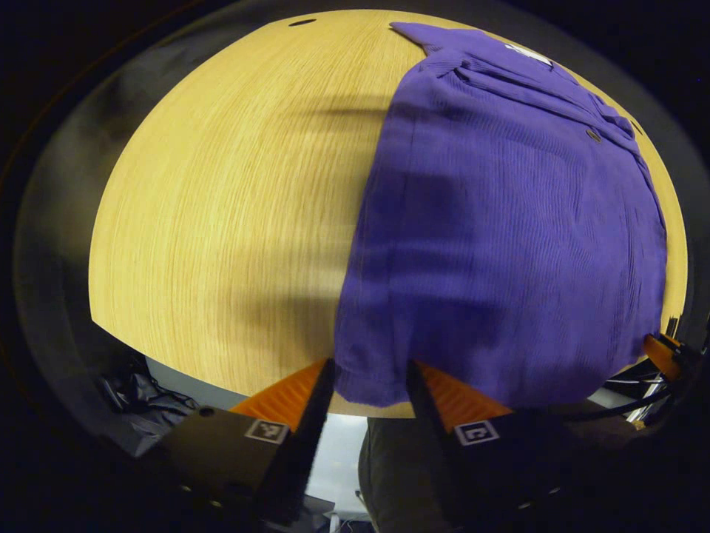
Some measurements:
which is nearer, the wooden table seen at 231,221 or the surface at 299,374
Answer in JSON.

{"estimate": "surface at 299,374"}

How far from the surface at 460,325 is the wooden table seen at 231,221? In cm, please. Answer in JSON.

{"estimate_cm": 17}

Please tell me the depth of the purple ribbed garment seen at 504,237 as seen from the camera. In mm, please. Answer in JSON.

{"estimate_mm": 127}

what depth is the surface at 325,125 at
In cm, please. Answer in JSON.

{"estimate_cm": 14}

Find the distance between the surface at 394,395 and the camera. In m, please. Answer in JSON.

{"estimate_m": 0.13}

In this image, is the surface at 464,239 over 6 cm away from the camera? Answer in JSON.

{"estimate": true}

